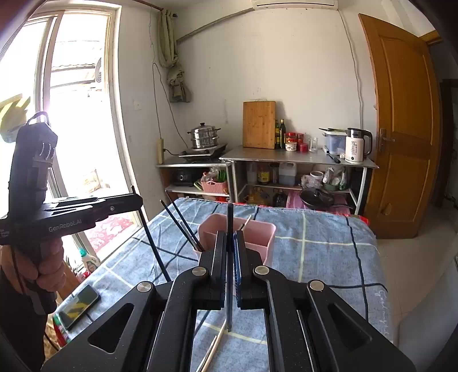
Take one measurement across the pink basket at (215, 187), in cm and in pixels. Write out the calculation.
Actual span ≈ 22.3 cm
Edges: (202, 188), (228, 187)
Span in pixels = sqrt((228 - 202)^2 + (188 - 187)^2) = 26 px
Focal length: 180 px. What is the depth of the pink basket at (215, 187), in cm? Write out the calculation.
Depth = focal length * actual span / span in pixels = 180 * 22.3 / 26 = 154.4 cm
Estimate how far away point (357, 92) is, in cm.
106.1
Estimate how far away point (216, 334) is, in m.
0.250
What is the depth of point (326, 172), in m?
1.369
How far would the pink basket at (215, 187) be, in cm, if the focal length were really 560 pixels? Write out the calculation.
Depth = focal length * actual span / span in pixels = 560 * 22.3 / 26 = 480.3 cm
